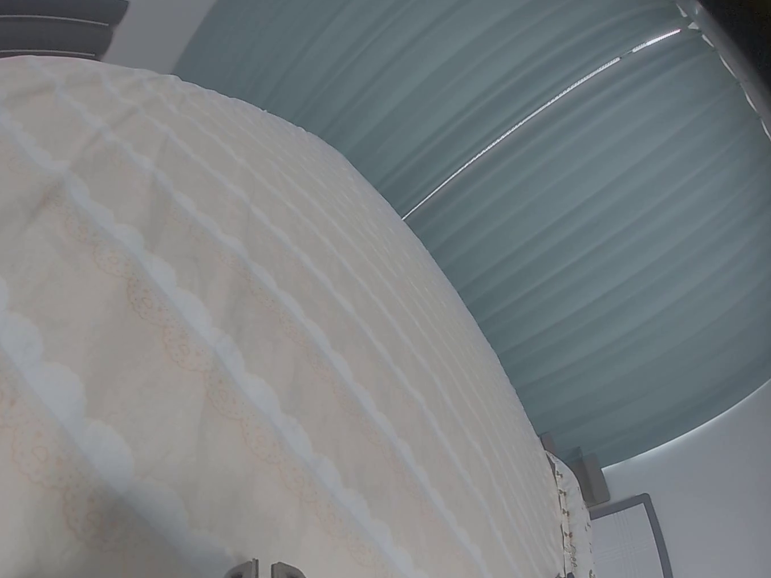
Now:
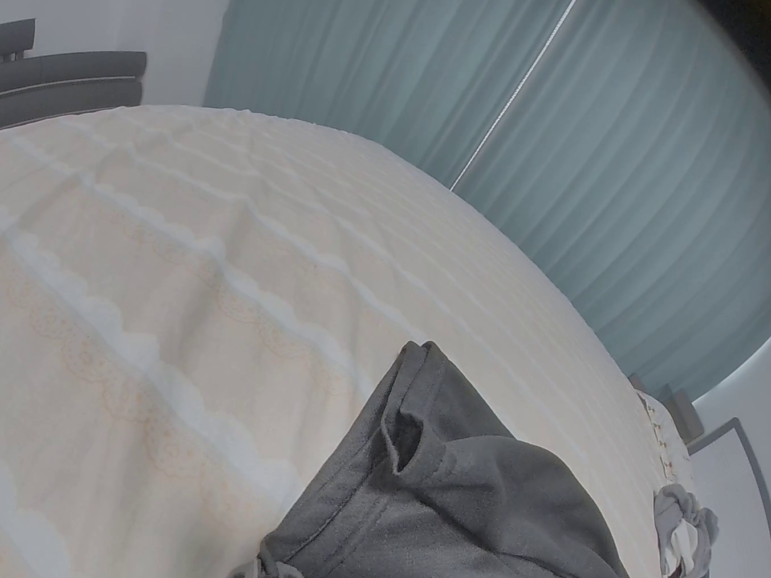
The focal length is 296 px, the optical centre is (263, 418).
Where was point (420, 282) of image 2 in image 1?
[271, 393]
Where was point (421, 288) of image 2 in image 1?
[266, 409]
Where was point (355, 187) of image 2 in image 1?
[253, 196]
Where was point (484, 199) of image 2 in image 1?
[435, 235]
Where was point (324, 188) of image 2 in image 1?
[185, 195]
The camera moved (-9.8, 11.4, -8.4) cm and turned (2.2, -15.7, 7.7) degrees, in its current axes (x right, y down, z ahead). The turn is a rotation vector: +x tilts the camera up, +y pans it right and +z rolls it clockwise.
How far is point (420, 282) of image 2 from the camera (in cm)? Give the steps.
Same point in image 1: (271, 393)
Lens distortion: too large to triangulate
Depth by eye ≈ 23.7 cm
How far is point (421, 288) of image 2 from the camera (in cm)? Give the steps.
Same point in image 1: (266, 409)
Lens distortion: too large to triangulate
Depth by eye ≈ 23.1 cm
